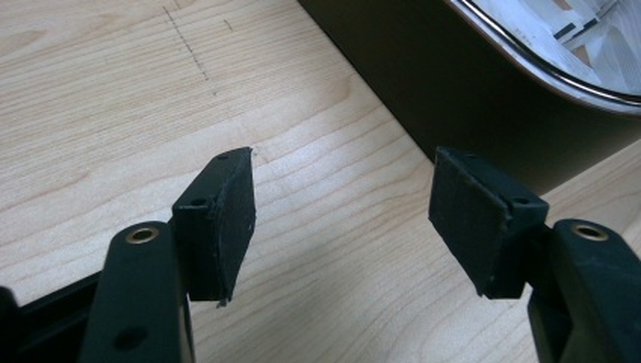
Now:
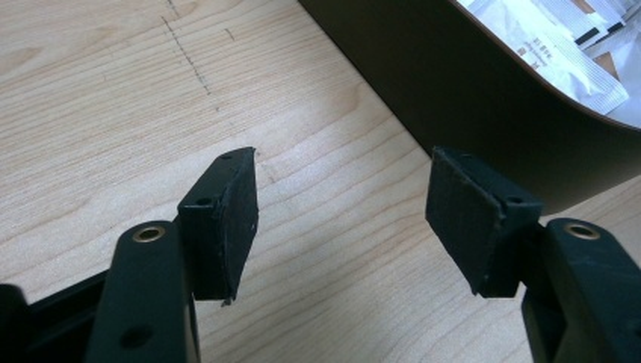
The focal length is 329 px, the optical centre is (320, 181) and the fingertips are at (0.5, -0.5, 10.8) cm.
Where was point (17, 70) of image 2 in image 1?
[21, 51]
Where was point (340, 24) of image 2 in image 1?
[334, 18]
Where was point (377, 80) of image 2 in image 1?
[369, 73]
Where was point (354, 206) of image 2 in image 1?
[344, 186]
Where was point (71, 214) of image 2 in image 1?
[71, 186]
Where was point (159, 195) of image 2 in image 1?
[157, 171]
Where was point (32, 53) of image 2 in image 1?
[36, 36]
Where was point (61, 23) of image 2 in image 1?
[64, 9]
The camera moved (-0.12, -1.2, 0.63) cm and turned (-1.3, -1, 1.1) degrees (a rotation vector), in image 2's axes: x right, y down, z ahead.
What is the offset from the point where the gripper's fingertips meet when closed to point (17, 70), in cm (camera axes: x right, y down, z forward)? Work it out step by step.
In image 1: (21, 51)
Lens distortion: small
Corrected for the turn = (21, 51) rotated by (1.3, 1, -1.1) degrees = (26, 50)
Shift in y = 50 − 70 = -20 px
Pixels from centre = 50 − 181 = -131 px
Depth = (focal length × move down − pixels from centre × move ahead) ÷ shift = (329 × (-1.2) − (-131) × 0.63) ÷ (-20) = (-394.8 − (-82.53)) ÷ (-20) = -312.27 ÷ (-20) = 15.6 cm
Right of the camera = (x − centre x) × depth ÷ focal length = (17 − 320) × 15.6 ÷ 329 = -14.4 cm
Down from the camera = (y − centre y) × depth ÷ focal length = (70 − 181) × 15.6 ÷ 329 = -5.3 cm
Offset = (right, down, depth) − fingertips = (-14.4, -5.3, 15.6) − (0.5, -0.5, 10.8) = (-14.9, -4.8, 4.8) cm
Between the fingers? no
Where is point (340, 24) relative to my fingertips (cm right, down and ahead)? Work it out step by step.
In image 1: (334, 18)
Lens distortion: small
Corrected for the turn = (334, 18) rotated by (1.3, 1, -1.1) degrees = (337, 8)
Shift in y = 8 − 24 = -16 px
Pixels from centre = 8 − 181 = -173 px
Depth = (focal length × move down − pixels from centre × move ahead) ÷ shift = (329 × (-1.2) − (-173) × 0.63) ÷ (-16) = (-394.8 − (-108.99)) ÷ (-16) = -285.81 ÷ (-16) = 17.9 cm
Right of the camera = (x − centre x) × depth ÷ focal length = (340 − 320) × 17.9 ÷ 329 = 1.1 cm
Down from the camera = (y − centre y) × depth ÷ focal length = (24 − 181) × 17.9 ÷ 329 = -8.5 cm
Offset = (right, down, depth) − fingertips = (1.1, -8.5, 17.9) − (0.5, -0.5, 10.8) = (0.6, -8.0, 7.1) cm
Between the fingers? no
